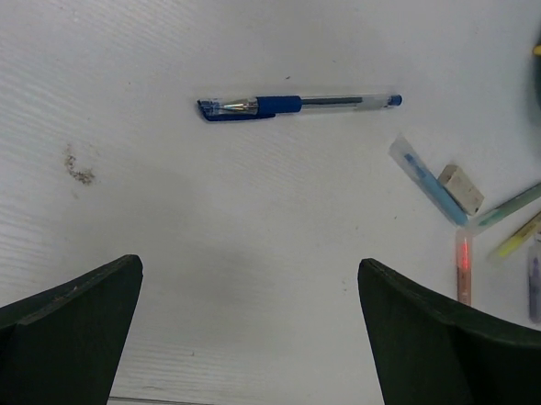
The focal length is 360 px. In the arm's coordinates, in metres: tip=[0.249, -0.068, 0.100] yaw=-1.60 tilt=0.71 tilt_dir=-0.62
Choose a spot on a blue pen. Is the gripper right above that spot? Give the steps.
Blue pen: at (261, 106)
Spot straight below the gripper: (191, 210)
Gap right in the picture ~ 0.043 m
Gap up in the picture ~ 0.062 m
Picture right, in the arm's axes = (cos(yaw), sin(yaw)) = (cos(-1.60), sin(-1.60)) = (-0.029, -1.000)
Picture up, in the arm's axes = (-sin(yaw), cos(yaw)) = (1.000, -0.029)
Move = gap right * picture right + gap up * picture up = 0.043 * (-0.029, -1.000) + 0.062 * (1.000, -0.029) = (0.061, -0.045) m
Goal = tip + move = (0.249, -0.068) + (0.061, -0.045) = (0.310, -0.113) m
Length of the move = sqrt(0.061**2 + (-0.045)**2) = 0.076 m
Lined up (within 0.02 m)? 0.076 >= 0.02, so no
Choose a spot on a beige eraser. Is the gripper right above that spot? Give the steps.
Beige eraser: at (453, 177)
Spot straight below the gripper: (191, 210)
Gap right in the picture ~ 0.217 m
Gap up in the picture ~ 0.008 m
Picture right, in the arm's axes = (cos(yaw), sin(yaw)) = (cos(-1.60), sin(-1.60)) = (-0.029, -1.000)
Picture up, in the arm's axes = (-sin(yaw), cos(yaw)) = (1.000, -0.029)
Move = gap right * picture right + gap up * picture up = 0.217 * (-0.029, -1.000) + 0.008 * (1.000, -0.029) = (0.002, -0.217) m
Goal = tip + move = (0.249, -0.068) + (0.002, -0.217) = (0.251, -0.285) m
Length of the move = sqrt(0.002**2 + (-0.217)**2) = 0.217 m
Lined up (within 0.02 m)? 0.217 >= 0.02, so no
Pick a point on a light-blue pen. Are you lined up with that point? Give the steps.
Light-blue pen: at (402, 151)
Spot straight below the gripper: (191, 210)
Gap right in the picture ~ 0.165 m
Gap up in the picture ~ 0.031 m
Picture right, in the arm's axes = (cos(yaw), sin(yaw)) = (cos(-1.60), sin(-1.60)) = (-0.029, -1.000)
Picture up, in the arm's axes = (-sin(yaw), cos(yaw)) = (1.000, -0.029)
Move = gap right * picture right + gap up * picture up = 0.165 * (-0.029, -1.000) + 0.031 * (1.000, -0.029) = (0.026, -0.166) m
Goal = tip + move = (0.249, -0.068) + (0.026, -0.166) = (0.275, -0.234) m
Length of the move = sqrt(0.026**2 + (-0.166)**2) = 0.168 m
Lined up (within 0.02 m)? 0.168 >= 0.02, so no
